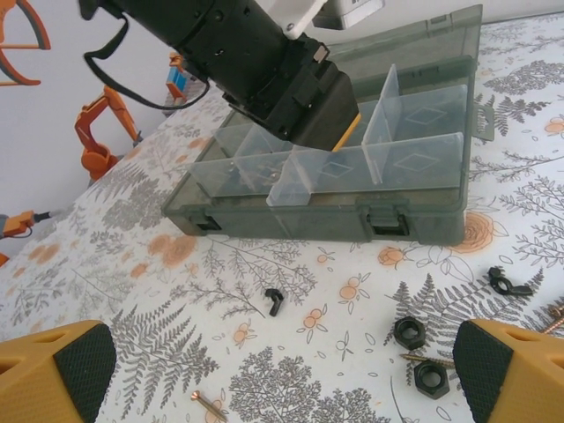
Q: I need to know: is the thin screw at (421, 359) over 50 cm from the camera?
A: No
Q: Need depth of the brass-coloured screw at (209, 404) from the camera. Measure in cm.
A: 25.2
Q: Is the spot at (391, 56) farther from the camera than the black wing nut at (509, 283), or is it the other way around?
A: spot at (391, 56)
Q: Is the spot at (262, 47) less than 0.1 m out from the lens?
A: No
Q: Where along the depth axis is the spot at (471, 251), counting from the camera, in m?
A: 0.248
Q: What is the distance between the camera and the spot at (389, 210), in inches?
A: 9.7
